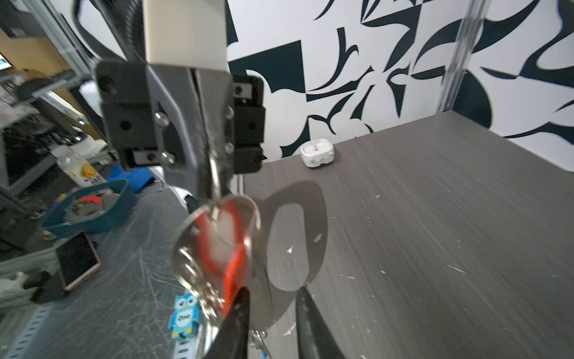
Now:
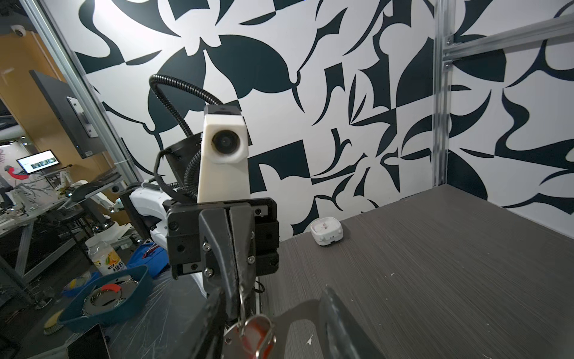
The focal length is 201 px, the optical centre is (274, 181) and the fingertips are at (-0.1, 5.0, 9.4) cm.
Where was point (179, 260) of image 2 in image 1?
[126, 142]
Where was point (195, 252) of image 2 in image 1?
[149, 134]
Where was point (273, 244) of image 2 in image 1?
[256, 137]
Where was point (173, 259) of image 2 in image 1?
[116, 141]
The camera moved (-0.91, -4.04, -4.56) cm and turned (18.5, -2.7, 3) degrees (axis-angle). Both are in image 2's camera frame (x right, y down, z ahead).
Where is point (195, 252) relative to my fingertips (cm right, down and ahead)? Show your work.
Same point in image 1: (149, 134)
Lens distortion: small, but non-square pixels can throw off triangulation
Depth ≈ 17.9 cm
Right of the camera ≈ -6.9 cm
Down from the camera ≈ 5.8 cm
From the fingertips = (right, down, depth) - fingertips = (-6.9, 5.8, 17.9) - (-0.1, 5.0, 9.4) = (-6.8, 0.8, 8.5) cm
Is that point where the fingertips would close? no
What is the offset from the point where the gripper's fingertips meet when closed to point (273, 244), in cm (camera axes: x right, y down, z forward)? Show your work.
Same point in image 1: (256, 137)
Lens distortion: small, but non-square pixels can throw off triangulation
Depth ≈ 19.9 cm
Right of the camera ≈ -0.1 cm
Down from the camera ≈ 5.8 cm
From the fingertips = (right, down, depth) - fingertips = (-0.1, 5.8, 19.9) - (-0.1, 5.0, 9.4) = (0.0, 0.8, 10.5) cm
Is that point where the fingertips would close? no
